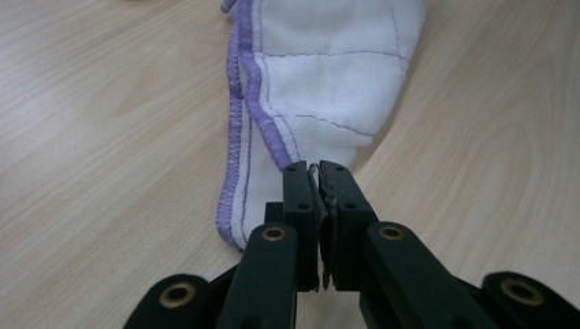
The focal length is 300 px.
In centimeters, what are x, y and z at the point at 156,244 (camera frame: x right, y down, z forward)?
(-5.6, 3.4, 12.4)

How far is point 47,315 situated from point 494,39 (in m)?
0.302

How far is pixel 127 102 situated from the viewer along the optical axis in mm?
170

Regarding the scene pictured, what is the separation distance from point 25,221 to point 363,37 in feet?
0.626

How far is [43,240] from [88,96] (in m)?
0.087

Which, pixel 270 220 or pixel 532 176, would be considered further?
pixel 532 176

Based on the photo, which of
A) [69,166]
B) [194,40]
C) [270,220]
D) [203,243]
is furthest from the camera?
[194,40]

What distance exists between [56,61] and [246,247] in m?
0.205

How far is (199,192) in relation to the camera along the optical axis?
139 millimetres

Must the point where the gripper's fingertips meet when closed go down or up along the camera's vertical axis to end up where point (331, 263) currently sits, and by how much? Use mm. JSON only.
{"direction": "down", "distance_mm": 19}

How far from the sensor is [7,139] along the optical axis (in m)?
0.153

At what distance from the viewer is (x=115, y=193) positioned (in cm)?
13.7

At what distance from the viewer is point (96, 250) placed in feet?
0.401

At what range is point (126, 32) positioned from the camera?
8.21 inches

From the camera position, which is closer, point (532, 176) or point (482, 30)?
point (532, 176)

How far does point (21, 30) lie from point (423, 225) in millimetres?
284

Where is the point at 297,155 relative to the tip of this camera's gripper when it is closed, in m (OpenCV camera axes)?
(-0.007, -0.011, 0.003)

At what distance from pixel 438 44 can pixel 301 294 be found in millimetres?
195

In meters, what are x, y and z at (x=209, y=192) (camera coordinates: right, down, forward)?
(-0.037, 0.013, 0.139)

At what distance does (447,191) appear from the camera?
143 millimetres

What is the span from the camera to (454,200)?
14.1 centimetres

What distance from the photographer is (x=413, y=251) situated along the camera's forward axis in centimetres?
6.4

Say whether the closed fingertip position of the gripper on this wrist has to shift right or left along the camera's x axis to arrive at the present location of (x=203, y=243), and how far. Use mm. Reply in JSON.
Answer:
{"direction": "left", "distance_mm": 46}

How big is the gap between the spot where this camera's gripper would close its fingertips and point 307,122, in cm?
2.7

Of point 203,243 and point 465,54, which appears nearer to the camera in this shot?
point 203,243

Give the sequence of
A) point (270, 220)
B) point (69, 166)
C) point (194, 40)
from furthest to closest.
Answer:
point (194, 40), point (69, 166), point (270, 220)

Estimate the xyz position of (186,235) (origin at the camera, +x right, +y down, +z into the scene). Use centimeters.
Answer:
(-4.4, 3.0, 12.7)
